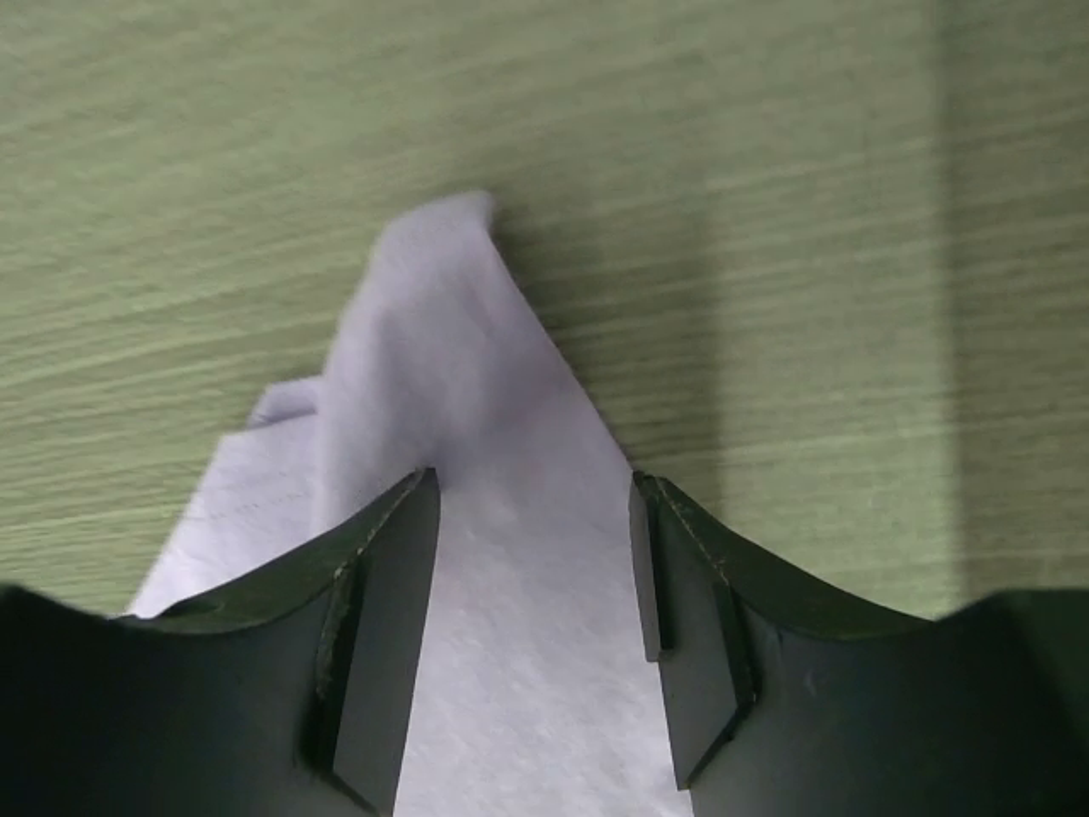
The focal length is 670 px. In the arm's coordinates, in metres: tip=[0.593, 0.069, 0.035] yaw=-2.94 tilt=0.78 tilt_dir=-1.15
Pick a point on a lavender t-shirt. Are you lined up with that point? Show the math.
Lavender t-shirt: pixel (492, 562)
Where the gripper would land if lowered straight down: (539, 483)
Error right in the image ≈ -0.012 m
Error up in the image ≈ -0.021 m
Image right, in the arm's axes = (cos(yaw), sin(yaw)) = (cos(-2.94), sin(-2.94)) = (-0.980, -0.200)
Image up, in the arm's axes = (-sin(yaw), cos(yaw)) = (0.200, -0.980)
Move = error right × image right + error up × image up = -0.012 × (-0.980, -0.200) + (-0.021) × (0.200, -0.980) = (0.008, 0.023) m
Target = tip + move = (0.593, 0.069) + (0.008, 0.023) = (0.601, 0.092) m
Length of the move = √(0.008² + 0.023²) = 0.024 m
Lined up (within 0.02 m)? 0.024 ≥ 0.02, so no
